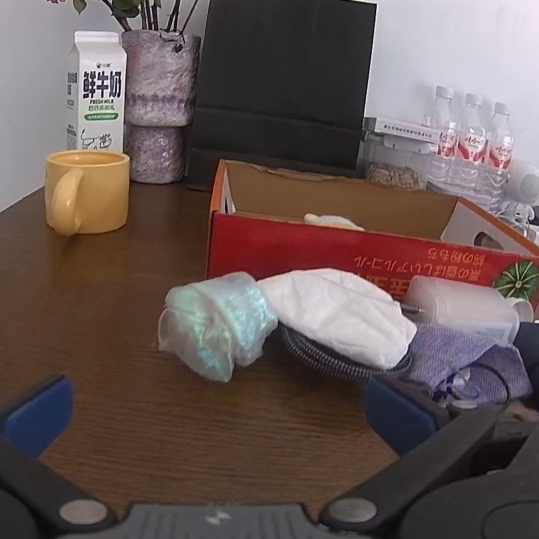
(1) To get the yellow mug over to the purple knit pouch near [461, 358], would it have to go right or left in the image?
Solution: right
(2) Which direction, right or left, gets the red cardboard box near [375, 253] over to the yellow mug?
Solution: left
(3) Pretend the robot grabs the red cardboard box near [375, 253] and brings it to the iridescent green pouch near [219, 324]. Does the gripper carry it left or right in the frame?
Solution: left
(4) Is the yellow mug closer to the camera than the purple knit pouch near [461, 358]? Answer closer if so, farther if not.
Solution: farther
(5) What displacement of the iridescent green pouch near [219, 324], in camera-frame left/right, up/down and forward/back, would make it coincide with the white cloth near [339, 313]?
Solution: right by 3.1 in / up by 0.0 in / forward by 1.5 in
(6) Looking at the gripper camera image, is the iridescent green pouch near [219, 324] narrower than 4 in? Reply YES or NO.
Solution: YES
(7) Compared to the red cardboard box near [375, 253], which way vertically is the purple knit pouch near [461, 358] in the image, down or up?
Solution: down
